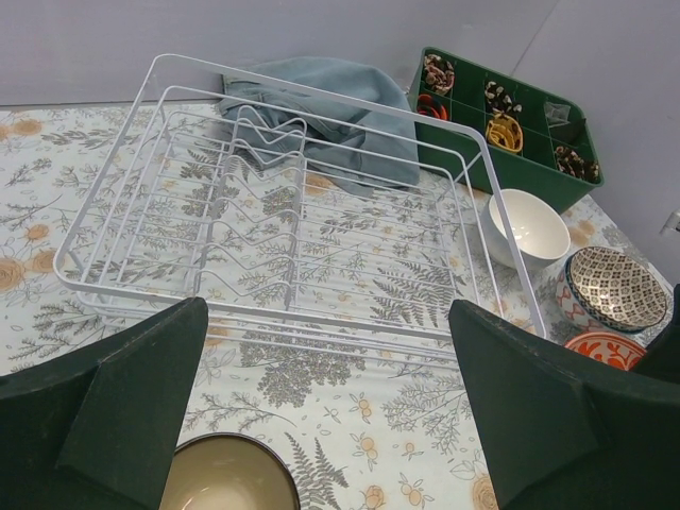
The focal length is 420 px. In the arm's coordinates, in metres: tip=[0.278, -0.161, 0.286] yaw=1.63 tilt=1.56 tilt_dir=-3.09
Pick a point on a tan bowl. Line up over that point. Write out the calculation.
Tan bowl: at (220, 472)
Going straight down, the gripper lands at: (250, 455)
Error right in the picture ≈ -0.019 m
Error up in the picture ≈ -0.008 m
Picture right, in the arm's axes = (cos(yaw), sin(yaw)) = (cos(1.63), sin(1.63)) = (-0.059, 0.998)
Picture up, in the arm's axes = (-sin(yaw), cos(yaw)) = (-0.998, -0.059)
Move = error right · picture right + error up · picture up = -0.019 · (-0.059, 0.998) + (-0.008) · (-0.998, -0.059) = (0.009, -0.018) m
Goal = tip + move = (0.278, -0.161) + (0.009, -0.018) = (0.287, -0.179) m
Distance to move = √(0.009² + (-0.018)²) = 0.02012 m
Lined up before moving (within 0.02 m)? 0.02012 ≥ 0.02, so no
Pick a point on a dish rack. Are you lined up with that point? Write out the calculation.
Dish rack: at (206, 213)
Going straight down, the gripper lands at: (250, 455)
Error right in the picture ≈ -0.080 m
Error up in the picture ≈ 0.270 m
Picture right, in the arm's axes = (cos(yaw), sin(yaw)) = (cos(1.63), sin(1.63)) = (-0.059, 0.998)
Picture up, in the arm's axes = (-sin(yaw), cos(yaw)) = (-0.998, -0.059)
Move = error right · picture right + error up · picture up = -0.080 · (-0.059, 0.998) + 0.270 · (-0.998, -0.059) = (-0.265, -0.096) m
Goal = tip + move = (0.278, -0.161) + (-0.265, -0.096) = (0.013, -0.257) m
Distance to move = √((-0.265)² + (-0.096)²) = 0.282 m
Lined up (within 0.02 m)? 0.282 ≥ 0.02, so no
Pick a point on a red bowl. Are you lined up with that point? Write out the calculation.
Red bowl: at (612, 350)
Going straight down, the gripper lands at: (250, 455)
Error right in the picture ≈ 0.327 m
Error up in the picture ≈ 0.102 m
Picture right, in the arm's axes = (cos(yaw), sin(yaw)) = (cos(1.63), sin(1.63)) = (-0.059, 0.998)
Picture up, in the arm's axes = (-sin(yaw), cos(yaw)) = (-0.998, -0.059)
Move = error right · picture right + error up · picture up = 0.327 · (-0.059, 0.998) + 0.102 · (-0.998, -0.059) = (-0.121, 0.320) m
Goal = tip + move = (0.278, -0.161) + (-0.121, 0.320) = (0.157, 0.159) m
Distance to move = √((-0.121)² + 0.320²) = 0.342 m
Lined up (within 0.02 m)? 0.342 ≥ 0.02, so no
